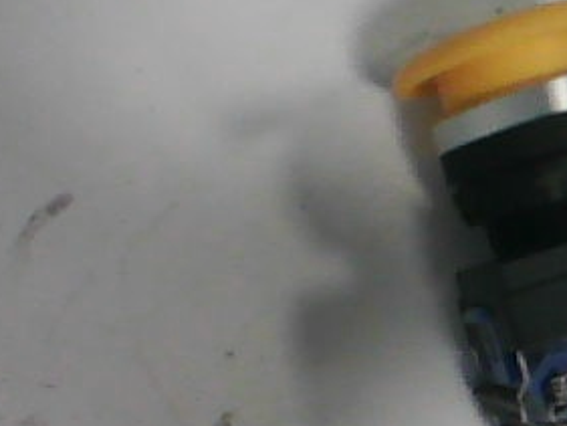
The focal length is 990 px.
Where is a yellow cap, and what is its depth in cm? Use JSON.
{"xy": [525, 49], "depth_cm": 16.2}
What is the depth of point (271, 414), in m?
0.193
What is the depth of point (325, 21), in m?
0.191
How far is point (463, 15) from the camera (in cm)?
19.2
